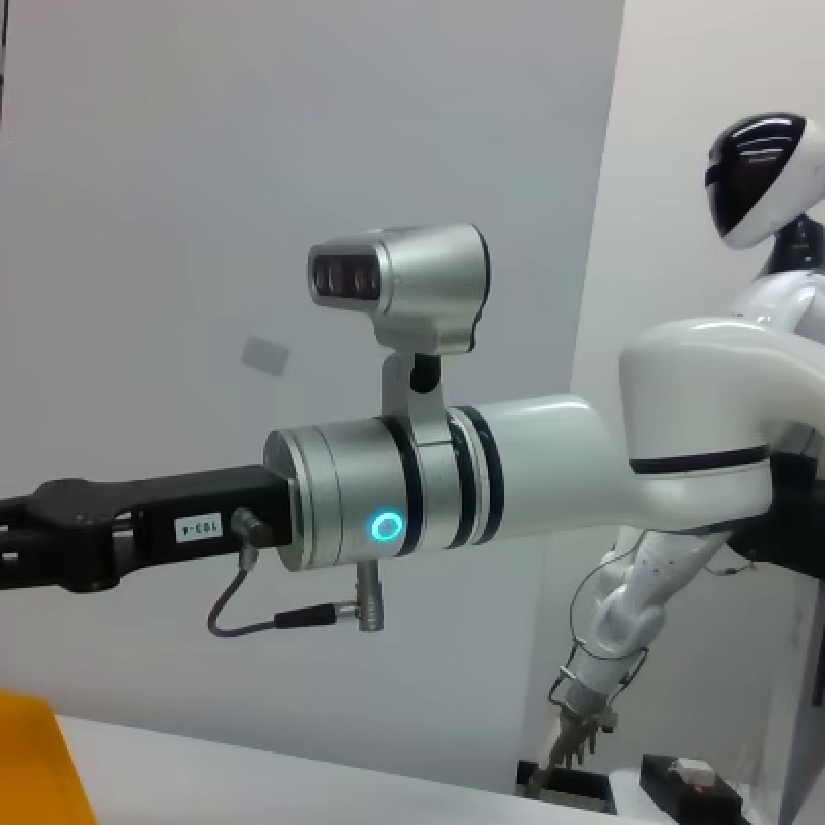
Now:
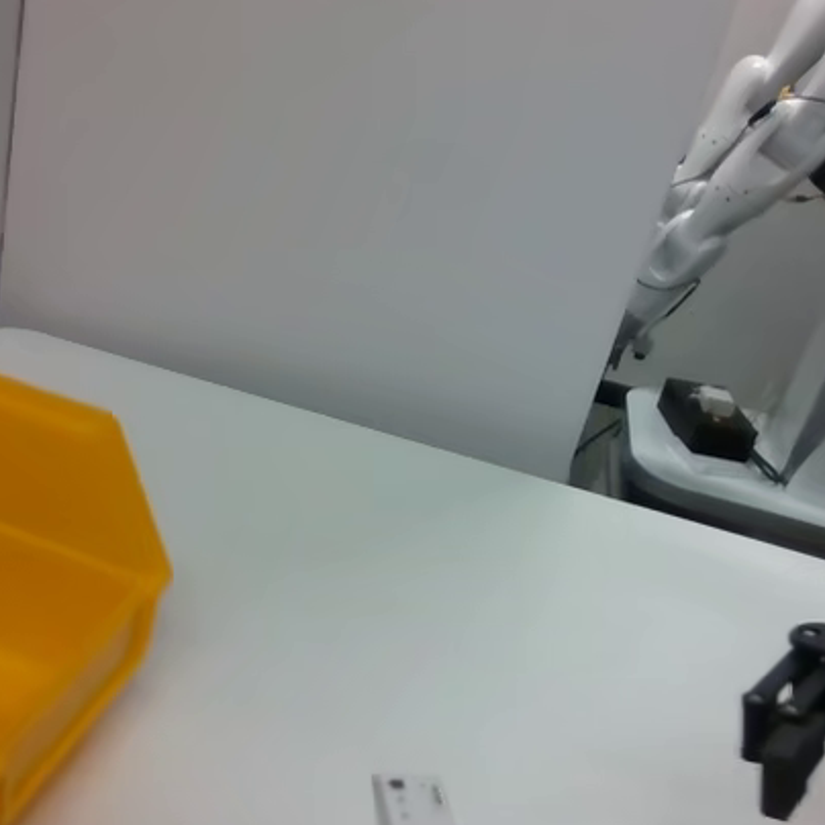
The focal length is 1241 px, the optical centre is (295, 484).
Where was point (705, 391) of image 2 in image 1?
[682, 762]
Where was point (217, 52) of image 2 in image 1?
[147, 438]
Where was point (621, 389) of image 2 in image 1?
[604, 775]
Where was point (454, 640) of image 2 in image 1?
out of view
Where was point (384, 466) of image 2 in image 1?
[332, 789]
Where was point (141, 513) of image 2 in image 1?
[77, 795]
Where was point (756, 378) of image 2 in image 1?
[730, 748]
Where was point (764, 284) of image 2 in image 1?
[720, 658]
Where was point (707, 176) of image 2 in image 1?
[634, 553]
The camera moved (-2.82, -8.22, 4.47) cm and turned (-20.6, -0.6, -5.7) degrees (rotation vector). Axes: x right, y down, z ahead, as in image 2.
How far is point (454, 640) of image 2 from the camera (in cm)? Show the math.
Same point in image 1: out of view, so can't triangulate
Depth ≈ 60.9 cm
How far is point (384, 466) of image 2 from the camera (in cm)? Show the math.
Same point in image 1: (332, 789)
Lens distortion: small
Without the rotation = (332, 789) rotated by (20.6, 0.6, 5.7) degrees = (336, 340)
Shift in y = 340 − 466 = -126 px
Pixels from centre = 340 − 484 = -144 px
Depth = (focal length × move down − pixels from centre × move ahead) / shift = (1241 × (-8.22) − (-144) × 4.47) / (-126) = (-10201.02 − (-643.68)) / (-126) = -9557.34 / (-126) = 75.9 cm
